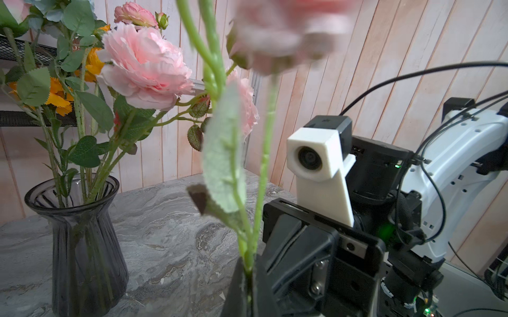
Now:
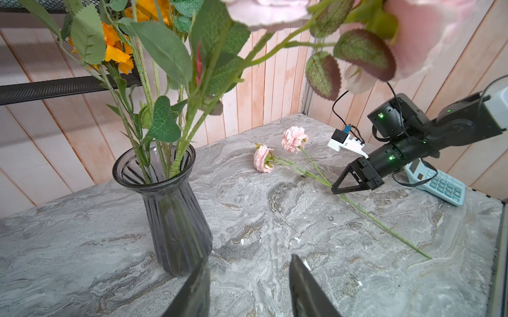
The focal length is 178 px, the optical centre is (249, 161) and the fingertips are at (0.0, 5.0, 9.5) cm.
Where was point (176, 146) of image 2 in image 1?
[96, 175]
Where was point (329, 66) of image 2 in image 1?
[200, 132]
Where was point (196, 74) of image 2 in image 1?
[118, 125]
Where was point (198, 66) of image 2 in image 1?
[116, 121]
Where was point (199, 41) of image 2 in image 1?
[120, 108]
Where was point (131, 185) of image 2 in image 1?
[43, 208]
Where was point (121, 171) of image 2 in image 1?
[34, 198]
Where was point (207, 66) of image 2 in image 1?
[124, 122]
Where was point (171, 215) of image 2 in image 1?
[82, 245]
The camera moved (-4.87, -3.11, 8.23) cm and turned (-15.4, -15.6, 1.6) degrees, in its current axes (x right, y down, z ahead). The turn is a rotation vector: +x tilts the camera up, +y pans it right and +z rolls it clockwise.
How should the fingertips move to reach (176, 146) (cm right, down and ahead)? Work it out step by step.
In image 1: (96, 175)
Lens distortion: small, but non-square pixels can throw off triangulation
Depth by eye ≈ 18.2 cm
Right of the camera = (x - centre x) · depth / focal length = (176 - 249) · 18.2 / 178 = -7.5 cm
Down from the camera = (y - centre y) · depth / focal length = (146 - 161) · 18.2 / 178 = -1.5 cm
Offset = (right, down, depth) - fingertips = (-7.5, -1.5, 18.2) - (0.0, 5.0, 9.5) = (-7.5, -6.5, 8.7) cm
Would the fingertips close on that exact spot? no
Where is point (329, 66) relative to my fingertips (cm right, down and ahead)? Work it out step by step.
In image 1: (200, 132)
Lens distortion: small
Without the rotation = (200, 132) rotated by (15.4, 15.6, -1.6) degrees = (246, 82)
Shift in x = 246 - 329 = -83 px
Pixels from centre = 246 - 249 = -3 px
Depth = (focal length · move right - pixels from centre · move ahead) / shift = (178 · (-4.87) - (-3) · 8.23) / (-83) = (-866.86 - (-24.69)) / (-83) = -842.17 / (-83) = 10.1 cm
Right of the camera ≈ 4.6 cm
Down from the camera ≈ -5.1 cm
Offset = (right, down, depth) - fingertips = (4.6, -5.1, 10.1) - (0.0, 5.0, 9.5) = (4.6, -10.1, 0.6) cm
Would the fingertips close on that exact spot? no
